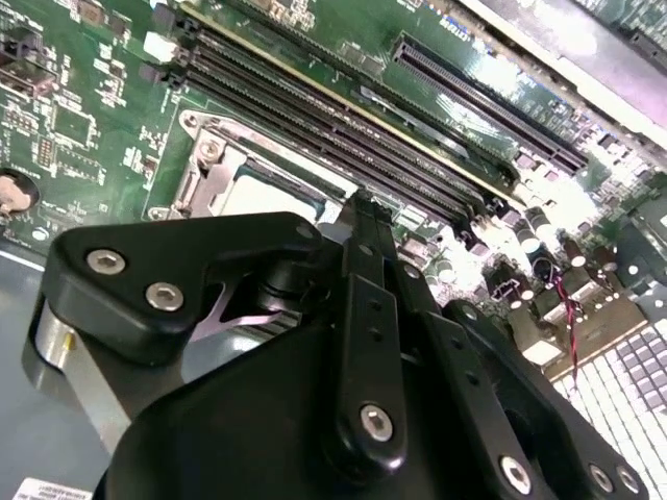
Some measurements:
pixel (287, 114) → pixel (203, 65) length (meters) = 0.036
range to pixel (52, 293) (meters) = 0.070
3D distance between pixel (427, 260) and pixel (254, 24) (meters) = 0.133
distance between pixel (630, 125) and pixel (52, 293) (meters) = 0.123
